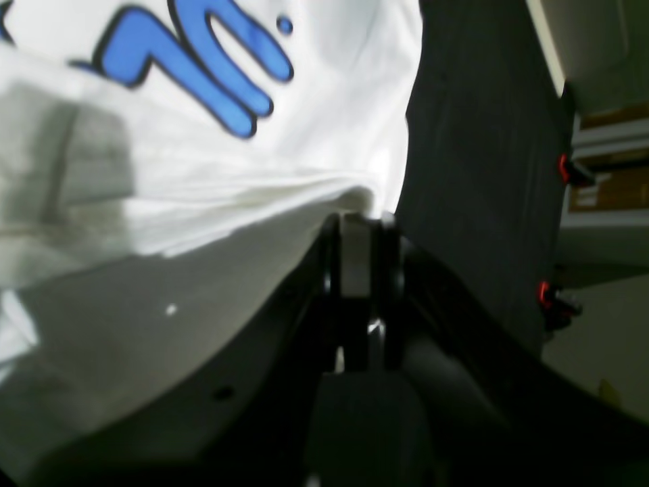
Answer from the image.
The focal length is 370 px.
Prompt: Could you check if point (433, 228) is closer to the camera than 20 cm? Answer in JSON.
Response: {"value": false}

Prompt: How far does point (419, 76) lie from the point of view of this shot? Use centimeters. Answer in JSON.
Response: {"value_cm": 32.4}

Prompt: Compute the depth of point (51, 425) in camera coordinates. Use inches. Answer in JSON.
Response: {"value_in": 5.2}

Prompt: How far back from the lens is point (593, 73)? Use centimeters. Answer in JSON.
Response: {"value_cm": 62.3}

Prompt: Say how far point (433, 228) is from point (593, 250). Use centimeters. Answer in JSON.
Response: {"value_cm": 168.7}

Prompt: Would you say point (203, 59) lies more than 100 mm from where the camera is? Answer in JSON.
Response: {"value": true}

